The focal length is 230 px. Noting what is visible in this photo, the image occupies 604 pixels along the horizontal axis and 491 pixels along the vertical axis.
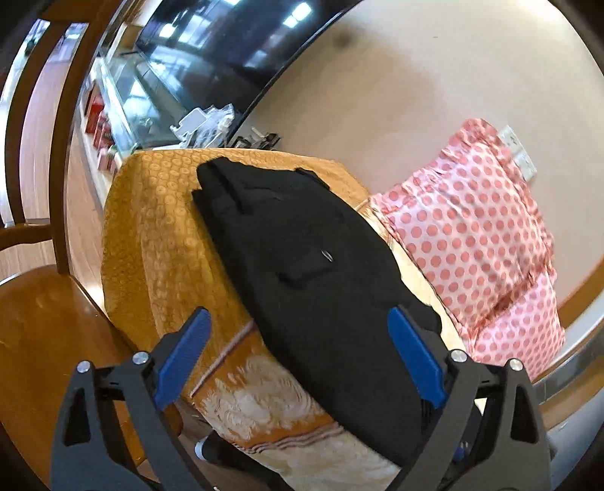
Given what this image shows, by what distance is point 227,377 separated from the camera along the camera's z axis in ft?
0.536

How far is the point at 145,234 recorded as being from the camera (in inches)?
6.36

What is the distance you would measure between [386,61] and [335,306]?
2.460ft

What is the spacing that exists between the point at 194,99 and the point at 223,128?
0.875ft

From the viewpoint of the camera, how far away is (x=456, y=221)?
0.479 m

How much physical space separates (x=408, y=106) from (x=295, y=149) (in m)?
0.397

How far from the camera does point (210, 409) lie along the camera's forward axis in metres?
0.193

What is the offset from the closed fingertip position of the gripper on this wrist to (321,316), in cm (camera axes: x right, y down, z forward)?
(1.4, 1.4, 2.5)

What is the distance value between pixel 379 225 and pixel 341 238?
0.286 metres

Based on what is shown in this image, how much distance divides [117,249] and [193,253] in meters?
0.142

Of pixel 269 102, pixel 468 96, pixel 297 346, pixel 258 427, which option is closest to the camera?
pixel 297 346

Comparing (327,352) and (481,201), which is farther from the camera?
(481,201)

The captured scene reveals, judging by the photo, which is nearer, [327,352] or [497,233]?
[327,352]

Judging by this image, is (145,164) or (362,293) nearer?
(145,164)

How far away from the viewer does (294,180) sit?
0.243 metres

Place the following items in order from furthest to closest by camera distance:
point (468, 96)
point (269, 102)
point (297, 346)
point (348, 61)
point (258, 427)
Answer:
1. point (269, 102)
2. point (348, 61)
3. point (468, 96)
4. point (258, 427)
5. point (297, 346)

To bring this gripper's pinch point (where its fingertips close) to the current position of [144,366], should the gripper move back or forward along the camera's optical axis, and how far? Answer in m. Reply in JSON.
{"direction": "back", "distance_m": 0.074}

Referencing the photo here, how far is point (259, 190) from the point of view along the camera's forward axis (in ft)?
0.582

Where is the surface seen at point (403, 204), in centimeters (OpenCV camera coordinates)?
(26.3, -10.9, 55.3)

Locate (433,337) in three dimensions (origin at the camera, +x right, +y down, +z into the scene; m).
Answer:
(0.054, 0.037, 0.078)

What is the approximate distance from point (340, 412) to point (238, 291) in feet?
0.350

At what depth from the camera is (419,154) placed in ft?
1.886

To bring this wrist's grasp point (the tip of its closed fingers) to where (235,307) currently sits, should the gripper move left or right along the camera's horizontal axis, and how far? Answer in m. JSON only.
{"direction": "left", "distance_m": 0.042}

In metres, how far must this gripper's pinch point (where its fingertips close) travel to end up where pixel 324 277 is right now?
0.054

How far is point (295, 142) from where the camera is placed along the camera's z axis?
724 millimetres

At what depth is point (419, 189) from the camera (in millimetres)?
542

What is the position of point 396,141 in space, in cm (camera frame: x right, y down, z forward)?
(28.1, -30.9, 59.4)
